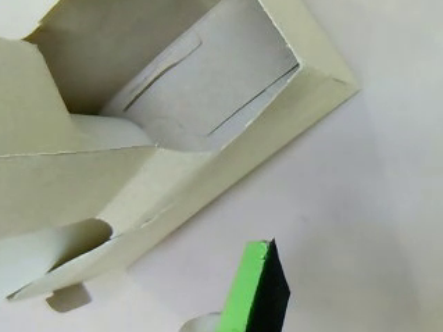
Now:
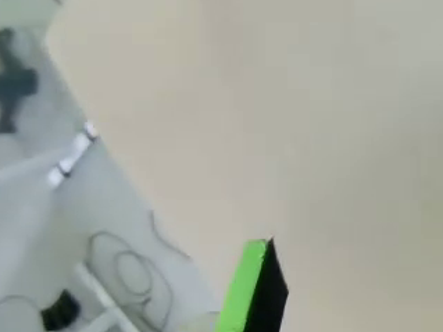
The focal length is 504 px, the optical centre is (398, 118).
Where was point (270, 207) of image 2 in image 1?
out of view
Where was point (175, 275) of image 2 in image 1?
out of view
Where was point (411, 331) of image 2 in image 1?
out of view
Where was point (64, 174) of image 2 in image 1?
hidden
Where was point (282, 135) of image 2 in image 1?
out of view
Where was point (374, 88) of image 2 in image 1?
out of view
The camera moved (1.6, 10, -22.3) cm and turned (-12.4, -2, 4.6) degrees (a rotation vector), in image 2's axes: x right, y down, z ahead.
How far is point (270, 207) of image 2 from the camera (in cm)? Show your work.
Same point in image 1: out of view, so can't triangulate
Depth ≈ 52.3 cm
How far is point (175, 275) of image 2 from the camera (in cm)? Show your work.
Same point in image 1: out of view, so can't triangulate
Depth ≈ 162.7 cm
